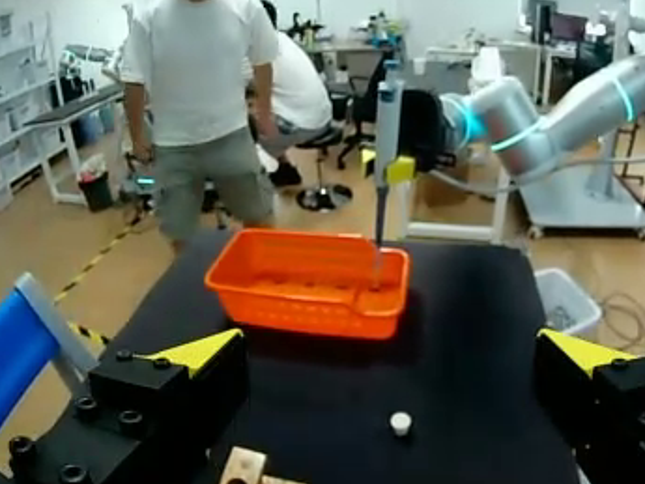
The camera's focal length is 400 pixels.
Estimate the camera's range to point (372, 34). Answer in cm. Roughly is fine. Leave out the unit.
353

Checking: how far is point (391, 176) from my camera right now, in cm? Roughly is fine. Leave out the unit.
48

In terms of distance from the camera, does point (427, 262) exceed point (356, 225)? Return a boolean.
False

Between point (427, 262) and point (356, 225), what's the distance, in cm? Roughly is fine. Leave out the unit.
158

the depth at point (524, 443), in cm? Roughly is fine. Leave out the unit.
39

